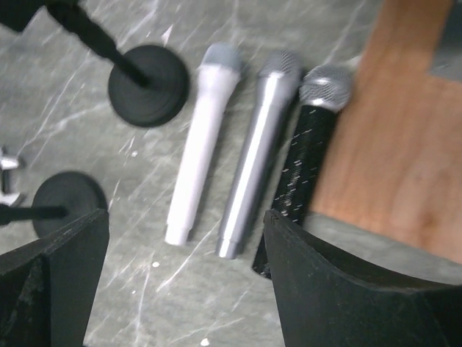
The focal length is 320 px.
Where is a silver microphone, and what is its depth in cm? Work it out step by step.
Location: (280, 73)
Endpoints: (227, 258), (286, 51)
Size in pixels = sqrt((286 - 227)**2 + (258 - 51)**2) = 215 px
True size ~ 23.0 cm
Distance = focal length * true size / size in pixels = 320 * 23.0 / 215 = 34.2 cm
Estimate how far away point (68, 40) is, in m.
0.457
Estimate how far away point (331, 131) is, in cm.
32.7
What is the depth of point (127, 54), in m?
0.416
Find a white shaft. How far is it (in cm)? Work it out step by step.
Location: (217, 80)
Endpoints: (166, 242), (221, 69)
Size in pixels = sqrt((221 - 166)**2 + (242 - 69)**2) = 182 px
True size ~ 20.4 cm
Distance = focal length * true size / size in pixels = 320 * 20.4 / 182 = 35.9 cm
